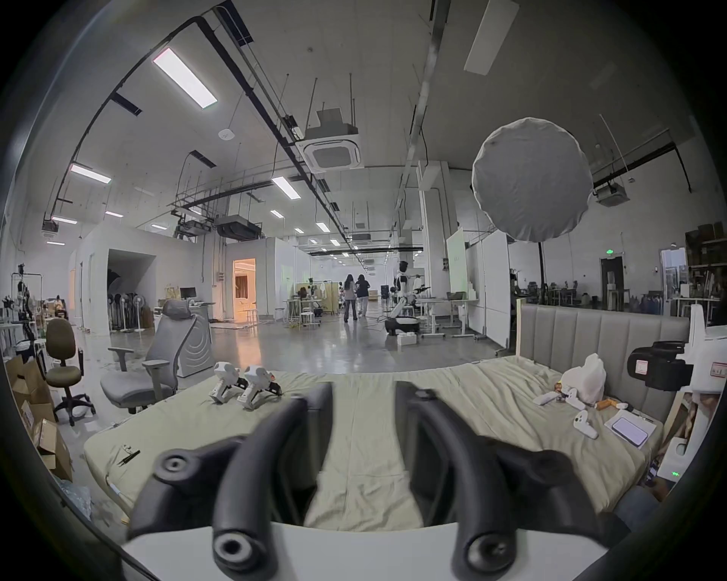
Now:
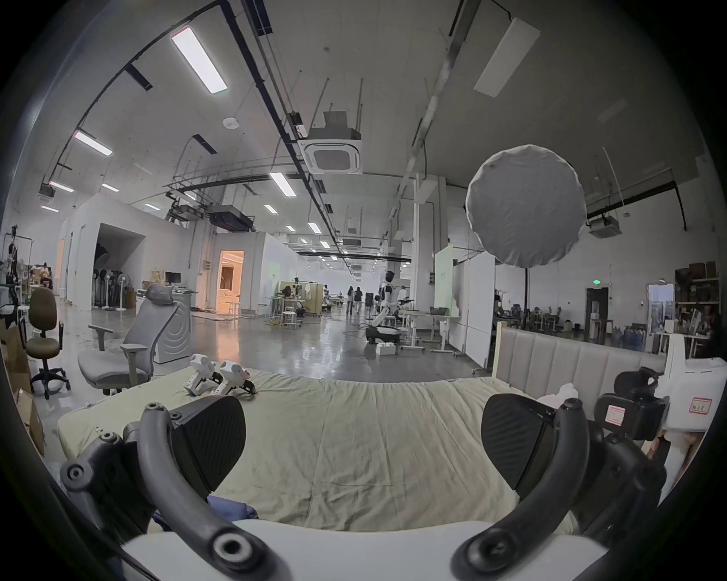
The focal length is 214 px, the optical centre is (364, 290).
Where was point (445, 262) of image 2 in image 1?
[457, 246]
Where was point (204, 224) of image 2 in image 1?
[212, 237]
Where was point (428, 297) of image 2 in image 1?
[443, 283]
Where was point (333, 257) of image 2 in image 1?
[344, 253]
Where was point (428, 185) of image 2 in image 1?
[431, 171]
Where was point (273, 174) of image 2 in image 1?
[275, 179]
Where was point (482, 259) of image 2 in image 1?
[494, 239]
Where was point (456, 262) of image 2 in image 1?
[467, 245]
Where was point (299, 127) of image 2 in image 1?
[295, 130]
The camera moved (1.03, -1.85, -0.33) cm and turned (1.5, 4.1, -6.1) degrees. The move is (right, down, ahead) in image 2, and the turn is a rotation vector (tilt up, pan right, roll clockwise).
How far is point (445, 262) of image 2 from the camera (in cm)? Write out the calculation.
Match in image 1: (457, 246)
Lens distortion: too large to triangulate
Depth by eye ≈ 437.4 cm
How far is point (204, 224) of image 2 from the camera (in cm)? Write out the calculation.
Match in image 1: (212, 237)
Lens distortion: too large to triangulate
Depth by eye ≈ 592.1 cm
